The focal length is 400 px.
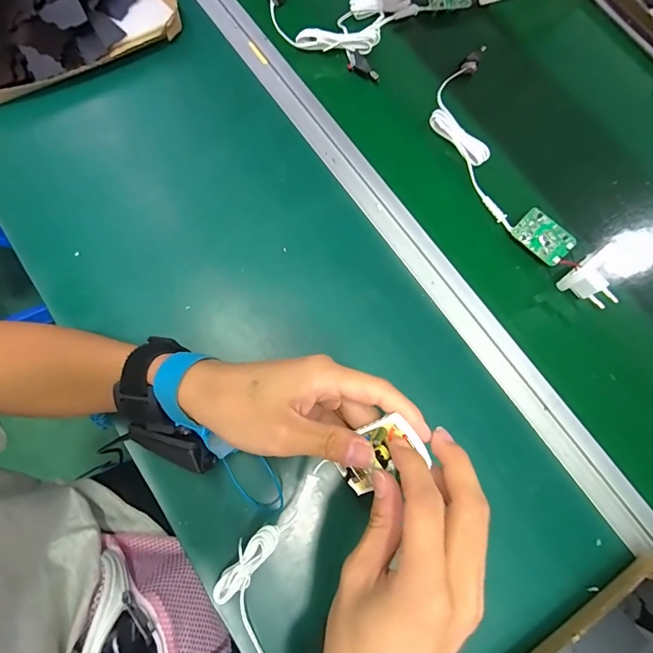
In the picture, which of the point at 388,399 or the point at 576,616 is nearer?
the point at 388,399

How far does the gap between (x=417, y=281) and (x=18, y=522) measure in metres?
0.390

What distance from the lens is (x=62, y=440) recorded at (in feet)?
3.249

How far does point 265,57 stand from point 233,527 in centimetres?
48.9

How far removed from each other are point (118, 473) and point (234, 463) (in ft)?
0.752

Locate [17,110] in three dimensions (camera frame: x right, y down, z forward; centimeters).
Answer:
(-32.0, -22.3, 41.7)

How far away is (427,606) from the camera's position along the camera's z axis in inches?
6.91

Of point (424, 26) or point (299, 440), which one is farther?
point (424, 26)

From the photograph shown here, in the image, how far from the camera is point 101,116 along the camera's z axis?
0.429 m

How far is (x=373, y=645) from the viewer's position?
18.1 cm

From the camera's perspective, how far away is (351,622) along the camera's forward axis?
192mm

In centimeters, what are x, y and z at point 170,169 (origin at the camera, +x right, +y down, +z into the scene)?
(-16.1, -16.3, 41.8)

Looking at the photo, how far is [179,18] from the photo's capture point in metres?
0.437

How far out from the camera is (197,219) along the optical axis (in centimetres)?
41.9

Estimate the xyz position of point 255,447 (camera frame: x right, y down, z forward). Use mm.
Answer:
(-40, 68, 226)

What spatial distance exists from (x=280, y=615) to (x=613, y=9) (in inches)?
31.87

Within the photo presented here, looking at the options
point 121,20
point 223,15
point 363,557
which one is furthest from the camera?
point 223,15

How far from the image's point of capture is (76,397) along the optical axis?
29.1 cm

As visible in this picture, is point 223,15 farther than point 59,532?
Yes

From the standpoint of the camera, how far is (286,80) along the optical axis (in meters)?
0.450

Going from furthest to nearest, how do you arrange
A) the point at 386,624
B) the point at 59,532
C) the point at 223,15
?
the point at 223,15 > the point at 59,532 > the point at 386,624

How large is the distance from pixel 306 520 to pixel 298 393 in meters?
0.156

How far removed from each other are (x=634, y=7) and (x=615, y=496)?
2.002ft
